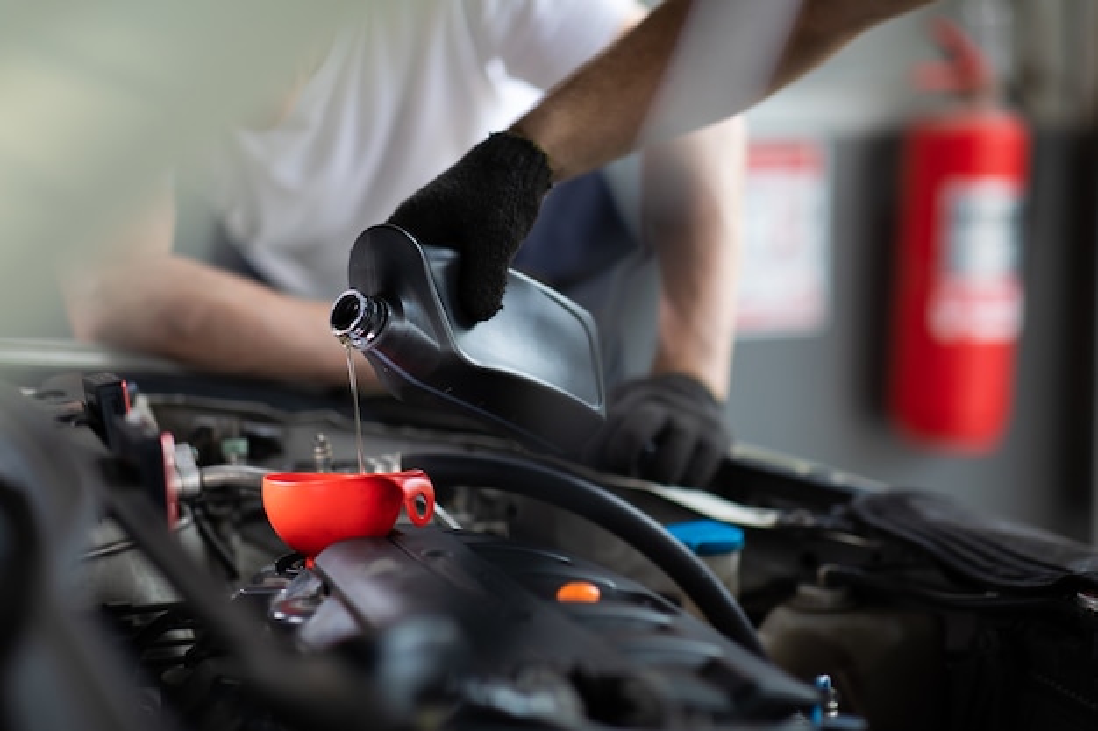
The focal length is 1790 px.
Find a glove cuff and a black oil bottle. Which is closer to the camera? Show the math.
Glove cuff: pixel (688, 388), depth ≈ 169.0 cm
Black oil bottle: pixel (469, 354), depth ≈ 122.6 cm
Compare the depths: 122.6 < 169.0
Answer: black oil bottle
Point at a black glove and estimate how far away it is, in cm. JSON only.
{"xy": [481, 214], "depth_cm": 124.1}
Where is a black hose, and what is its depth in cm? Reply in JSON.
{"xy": [606, 518], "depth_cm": 122.9}
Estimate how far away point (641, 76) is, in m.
1.410
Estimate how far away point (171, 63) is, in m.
1.230
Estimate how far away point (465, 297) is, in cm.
122.8
